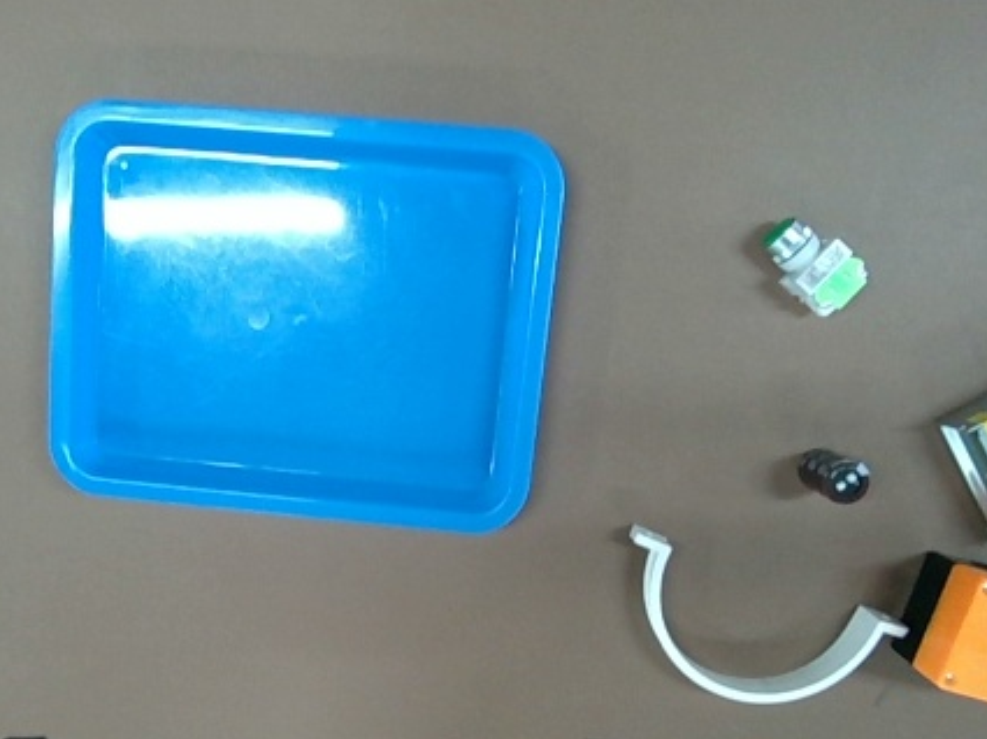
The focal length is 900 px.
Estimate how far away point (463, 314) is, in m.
0.617
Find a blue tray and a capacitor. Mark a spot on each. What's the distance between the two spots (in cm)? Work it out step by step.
Blue tray: at (300, 305), depth: about 62.3 cm
Capacitor: at (841, 477), depth: about 57.9 cm
Offset across the image: about 37.2 cm
Depth offset = 62.3 - 57.9 = 4.4 cm
Total distance = sqrt(offset across the image^2 + depth offset^2) = sqrt(37.2^2 + 4.4^2) = 37.5 cm
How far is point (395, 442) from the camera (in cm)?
63.5
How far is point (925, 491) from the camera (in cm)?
61.9
